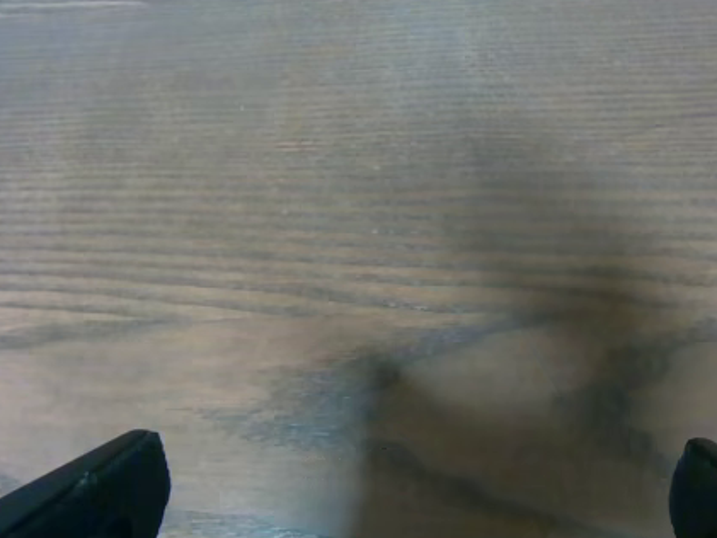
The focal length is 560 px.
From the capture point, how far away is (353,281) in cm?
21.3

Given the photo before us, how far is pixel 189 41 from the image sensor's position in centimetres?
28.8

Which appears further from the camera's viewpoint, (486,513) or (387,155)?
(387,155)

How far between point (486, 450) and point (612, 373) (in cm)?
5.0

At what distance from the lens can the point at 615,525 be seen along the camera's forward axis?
0.525 ft

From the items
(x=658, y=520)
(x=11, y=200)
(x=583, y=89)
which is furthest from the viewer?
(x=11, y=200)

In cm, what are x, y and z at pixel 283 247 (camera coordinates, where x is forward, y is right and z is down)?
(22.6, -2.9, -0.9)

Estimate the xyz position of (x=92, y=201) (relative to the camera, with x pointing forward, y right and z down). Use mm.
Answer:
(257, -117, -30)

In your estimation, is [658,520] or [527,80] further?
[527,80]

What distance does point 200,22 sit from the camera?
0.961 feet

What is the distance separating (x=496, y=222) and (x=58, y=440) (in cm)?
18.1

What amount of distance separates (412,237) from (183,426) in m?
0.11

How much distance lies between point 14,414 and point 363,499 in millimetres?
139

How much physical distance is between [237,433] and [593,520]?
0.12 m

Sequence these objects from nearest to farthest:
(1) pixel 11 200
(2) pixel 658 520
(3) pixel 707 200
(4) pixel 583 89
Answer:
(2) pixel 658 520 → (3) pixel 707 200 → (4) pixel 583 89 → (1) pixel 11 200

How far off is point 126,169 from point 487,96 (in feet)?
0.54

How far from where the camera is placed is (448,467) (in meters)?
0.18

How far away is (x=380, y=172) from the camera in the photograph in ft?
0.76

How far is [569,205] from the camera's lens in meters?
0.21

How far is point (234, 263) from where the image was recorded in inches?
8.97

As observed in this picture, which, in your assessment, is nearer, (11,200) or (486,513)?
(486,513)

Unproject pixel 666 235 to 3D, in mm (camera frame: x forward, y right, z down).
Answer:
(193, 114, -12)

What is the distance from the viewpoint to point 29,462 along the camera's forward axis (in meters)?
0.21
